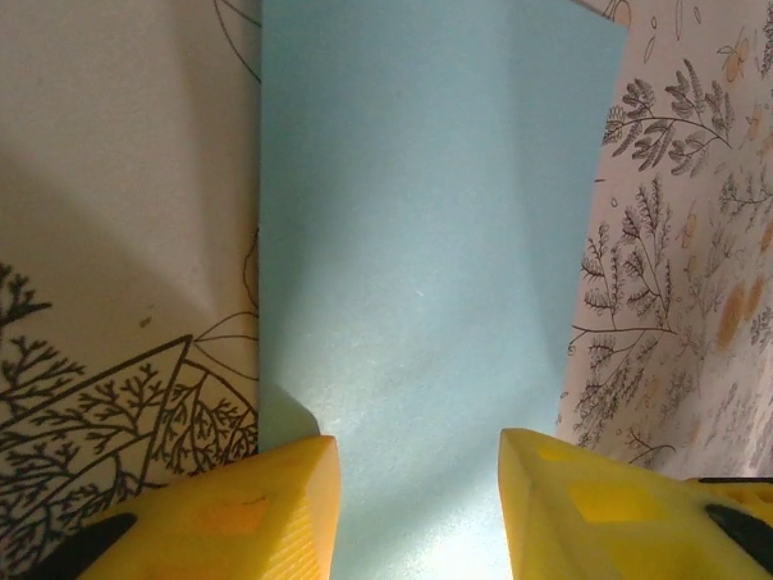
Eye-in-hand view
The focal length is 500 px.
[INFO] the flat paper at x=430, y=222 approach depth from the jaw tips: 0.023 meters.
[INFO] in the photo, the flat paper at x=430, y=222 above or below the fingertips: Above.
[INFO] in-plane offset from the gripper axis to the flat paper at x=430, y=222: 0.002 meters to the right / 0.038 meters up.
